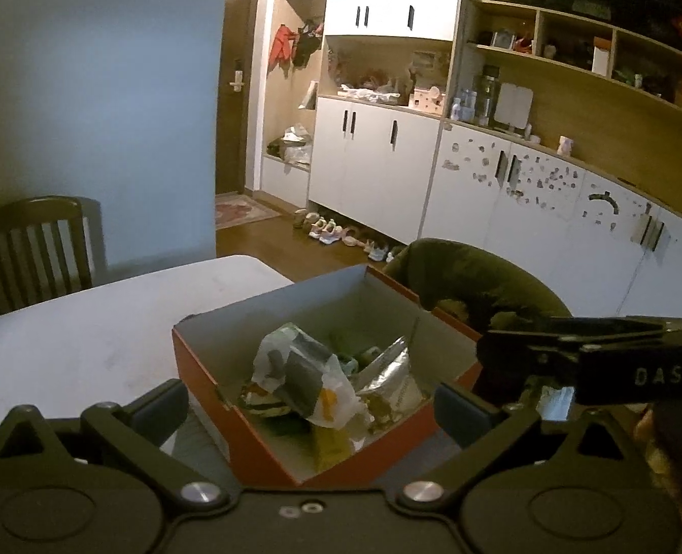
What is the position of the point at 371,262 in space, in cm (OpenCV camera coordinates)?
(19.1, -9.3, 235.6)

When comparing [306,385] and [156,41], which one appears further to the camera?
[156,41]

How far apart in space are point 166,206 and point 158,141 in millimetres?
239

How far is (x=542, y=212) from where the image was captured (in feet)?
5.190

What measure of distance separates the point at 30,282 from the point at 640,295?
7.633 feet

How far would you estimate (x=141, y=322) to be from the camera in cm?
48.3

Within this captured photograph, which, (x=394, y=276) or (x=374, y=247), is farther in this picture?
(x=374, y=247)

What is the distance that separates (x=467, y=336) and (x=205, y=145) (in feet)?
3.796

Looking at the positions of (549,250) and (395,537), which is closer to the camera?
(395,537)

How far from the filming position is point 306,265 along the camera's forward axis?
7.370ft

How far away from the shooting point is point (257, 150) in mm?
2927

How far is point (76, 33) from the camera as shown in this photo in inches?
27.92

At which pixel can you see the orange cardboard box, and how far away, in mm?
(241, 426), 258 mm

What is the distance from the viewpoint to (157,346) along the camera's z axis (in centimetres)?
44.9

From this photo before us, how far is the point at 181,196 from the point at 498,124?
5.461ft

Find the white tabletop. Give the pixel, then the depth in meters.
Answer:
(48, 345), 0.398 meters

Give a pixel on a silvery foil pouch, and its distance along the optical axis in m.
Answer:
(393, 381), 0.378 m

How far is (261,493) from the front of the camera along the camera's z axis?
5.8 cm

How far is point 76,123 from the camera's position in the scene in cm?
84.9

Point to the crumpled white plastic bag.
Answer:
(307,381)

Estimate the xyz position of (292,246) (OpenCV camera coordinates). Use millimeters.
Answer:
(-313, -195, 2418)
